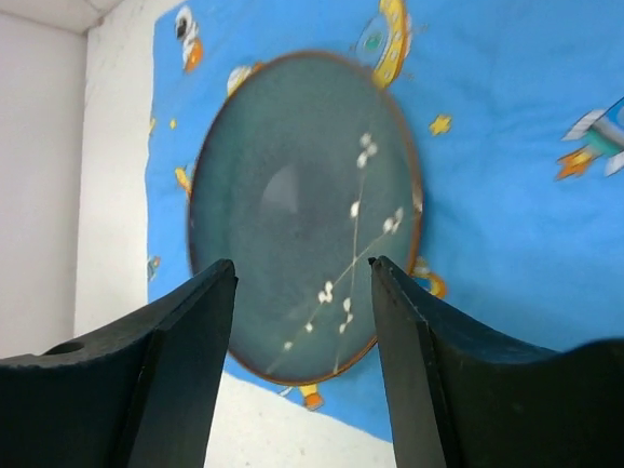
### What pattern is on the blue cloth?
It has a space-themed print with shapes like rockets and stars.

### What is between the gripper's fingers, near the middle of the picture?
It is a dark grey plate with a brown rim and a pale branch-like design.

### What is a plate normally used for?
Serving or holding food

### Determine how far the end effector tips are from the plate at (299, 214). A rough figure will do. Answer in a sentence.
The distance separating the plate at (299, 214) from the fingertips is 15 cm.

